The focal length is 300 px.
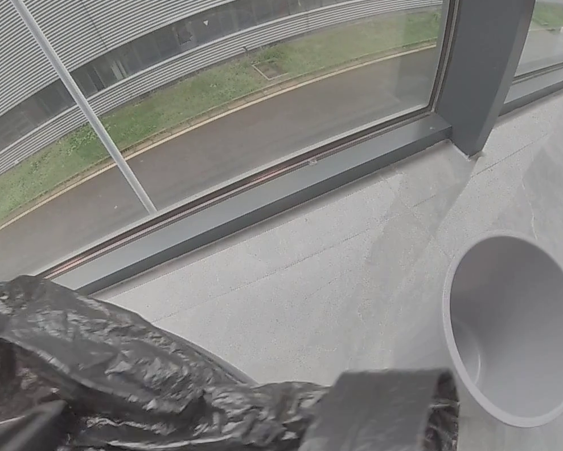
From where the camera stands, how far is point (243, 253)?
0.618 metres

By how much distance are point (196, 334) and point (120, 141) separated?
0.384 meters

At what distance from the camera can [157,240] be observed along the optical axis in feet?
1.915

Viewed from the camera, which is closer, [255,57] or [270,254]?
[255,57]

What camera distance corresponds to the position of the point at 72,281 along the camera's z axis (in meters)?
0.529

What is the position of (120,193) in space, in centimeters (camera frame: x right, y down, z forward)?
(-30.6, -6.8, 51.9)

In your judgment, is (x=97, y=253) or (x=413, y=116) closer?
(x=97, y=253)

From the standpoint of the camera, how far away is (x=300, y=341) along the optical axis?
52.1cm

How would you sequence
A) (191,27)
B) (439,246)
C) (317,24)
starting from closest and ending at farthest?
(191,27) → (317,24) → (439,246)

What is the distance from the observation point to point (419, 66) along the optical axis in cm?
69.5

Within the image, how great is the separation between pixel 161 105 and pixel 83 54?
0.495 feet

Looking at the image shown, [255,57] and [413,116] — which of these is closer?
[255,57]

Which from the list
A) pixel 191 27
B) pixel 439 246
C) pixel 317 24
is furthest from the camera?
pixel 439 246

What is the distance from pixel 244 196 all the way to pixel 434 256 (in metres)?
0.413

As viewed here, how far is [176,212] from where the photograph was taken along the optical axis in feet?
2.020

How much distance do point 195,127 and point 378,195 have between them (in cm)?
42.5

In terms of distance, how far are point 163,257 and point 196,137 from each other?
0.257 meters

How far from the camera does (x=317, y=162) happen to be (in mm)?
693

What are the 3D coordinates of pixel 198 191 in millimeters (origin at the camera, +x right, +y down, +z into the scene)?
(-174, -76, 624)

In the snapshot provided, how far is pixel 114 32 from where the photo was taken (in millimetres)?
332

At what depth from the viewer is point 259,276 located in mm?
591

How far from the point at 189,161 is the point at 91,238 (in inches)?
10.67

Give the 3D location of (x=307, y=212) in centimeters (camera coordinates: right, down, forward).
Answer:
(5.8, -2.8, 67.4)
